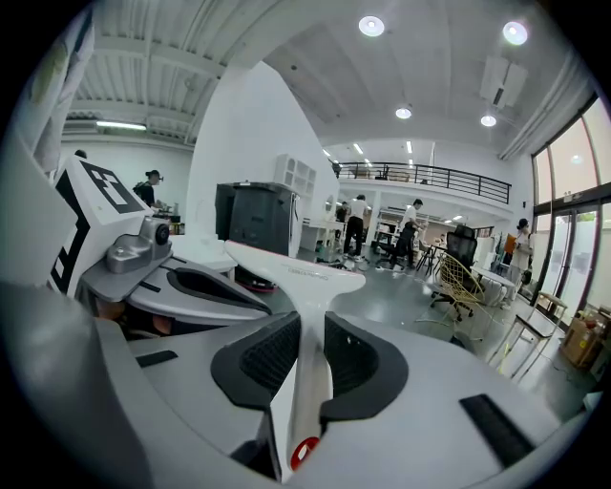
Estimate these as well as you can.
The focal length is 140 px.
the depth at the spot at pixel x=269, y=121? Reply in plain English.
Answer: Looks like 2.00 metres.
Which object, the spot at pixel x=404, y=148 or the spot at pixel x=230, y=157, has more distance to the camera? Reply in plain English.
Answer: Farther: the spot at pixel x=404, y=148
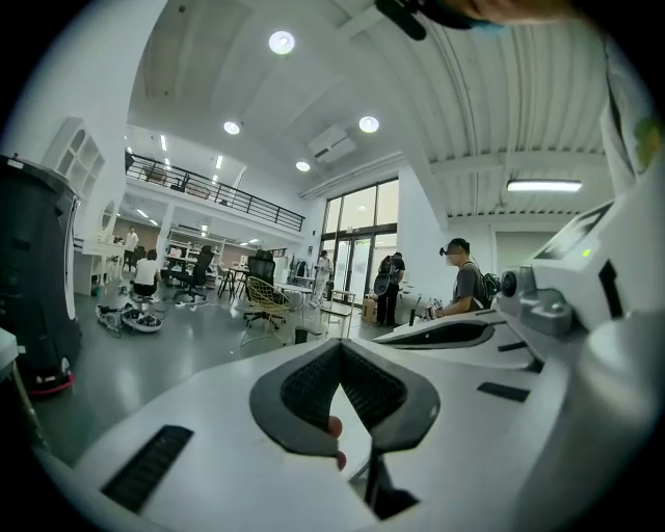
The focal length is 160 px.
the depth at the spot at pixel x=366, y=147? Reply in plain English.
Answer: Looks like 4.39 metres.
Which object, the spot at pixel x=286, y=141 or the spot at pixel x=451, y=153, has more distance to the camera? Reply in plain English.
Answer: Farther: the spot at pixel x=286, y=141
